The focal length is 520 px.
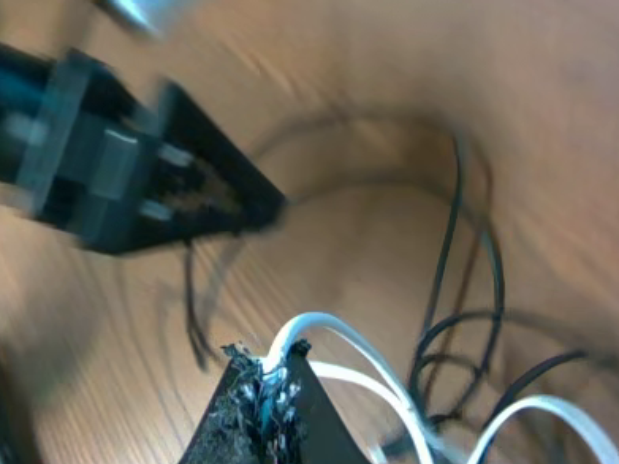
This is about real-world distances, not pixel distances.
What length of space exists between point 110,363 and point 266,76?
0.316m

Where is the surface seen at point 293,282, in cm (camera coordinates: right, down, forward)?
(-1.4, 3.9, 40.7)

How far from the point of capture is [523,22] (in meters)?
0.467

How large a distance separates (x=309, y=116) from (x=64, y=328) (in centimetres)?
29.8

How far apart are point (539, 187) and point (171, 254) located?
0.300m

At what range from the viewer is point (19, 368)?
0.438 metres

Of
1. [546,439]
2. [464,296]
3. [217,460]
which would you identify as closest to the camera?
[217,460]

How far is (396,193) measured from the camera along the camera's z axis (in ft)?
1.375

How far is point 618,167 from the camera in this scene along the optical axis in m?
0.382

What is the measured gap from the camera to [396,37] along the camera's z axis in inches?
19.70

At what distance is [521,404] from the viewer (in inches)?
12.90

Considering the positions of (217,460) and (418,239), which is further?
(418,239)

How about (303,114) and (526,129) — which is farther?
(303,114)

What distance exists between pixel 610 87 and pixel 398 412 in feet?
0.964

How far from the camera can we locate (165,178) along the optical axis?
0.187 m

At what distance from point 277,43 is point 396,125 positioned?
0.594 ft

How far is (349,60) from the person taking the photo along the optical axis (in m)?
0.503

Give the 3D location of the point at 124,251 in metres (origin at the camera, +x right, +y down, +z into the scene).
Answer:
(-0.066, 0.007, 0.178)

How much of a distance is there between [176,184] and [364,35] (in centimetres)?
38.2

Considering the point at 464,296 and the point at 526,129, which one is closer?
the point at 464,296

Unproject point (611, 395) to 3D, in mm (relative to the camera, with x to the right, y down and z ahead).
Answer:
(173, 94, 319)

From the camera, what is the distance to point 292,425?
0.068 metres

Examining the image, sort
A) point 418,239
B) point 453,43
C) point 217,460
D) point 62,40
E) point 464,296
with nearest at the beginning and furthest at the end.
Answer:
point 217,460, point 464,296, point 418,239, point 453,43, point 62,40
